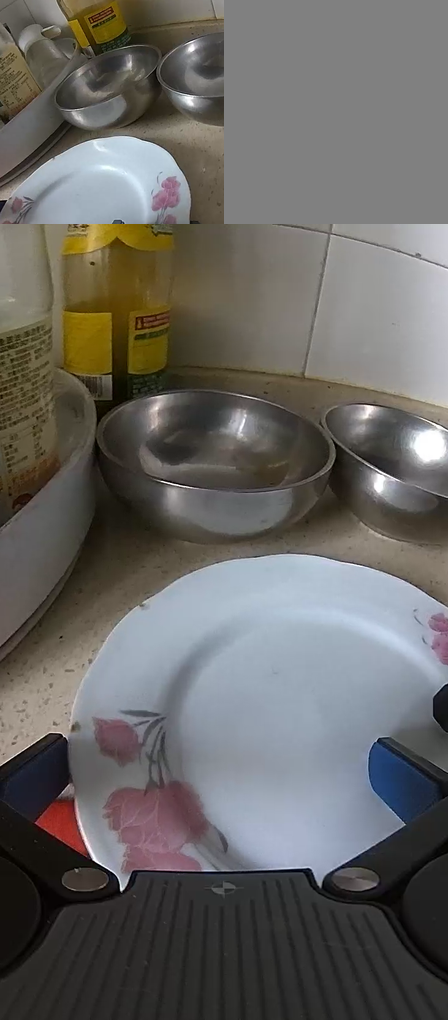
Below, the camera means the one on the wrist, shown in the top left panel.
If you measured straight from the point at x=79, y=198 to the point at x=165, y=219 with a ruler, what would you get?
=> 82 millimetres.
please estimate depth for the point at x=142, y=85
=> 225 millimetres.
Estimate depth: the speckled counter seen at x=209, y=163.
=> 188 millimetres.
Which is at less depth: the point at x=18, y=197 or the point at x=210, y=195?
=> The point at x=210, y=195.
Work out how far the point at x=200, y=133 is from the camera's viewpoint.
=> 218 millimetres.
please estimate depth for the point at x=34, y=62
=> 356 millimetres.
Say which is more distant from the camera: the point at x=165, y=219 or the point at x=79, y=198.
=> The point at x=79, y=198.
